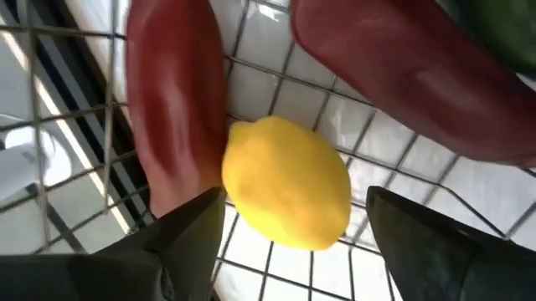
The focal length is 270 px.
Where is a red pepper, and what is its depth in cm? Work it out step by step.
Location: (176, 79)
Endpoints: (129, 109), (226, 105)
Apparent size = √((226 - 129)² + (109 - 105)²) = 97 px
Real size ≈ 4.5 cm
Depth = focal length · real size / apparent size = 270 · 4.5 / 97 = 12.5 cm
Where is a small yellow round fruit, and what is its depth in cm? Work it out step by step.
Location: (283, 172)
Endpoints: (222, 167), (350, 197)
Apparent size = √((350 - 222)² + (197 - 167)²) = 131 px
Real size ≈ 6.1 cm
Depth = focal length · real size / apparent size = 270 · 6.1 / 131 = 12.6 cm
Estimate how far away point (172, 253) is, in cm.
6.2
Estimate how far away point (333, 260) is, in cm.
19.3
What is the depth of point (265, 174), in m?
0.120
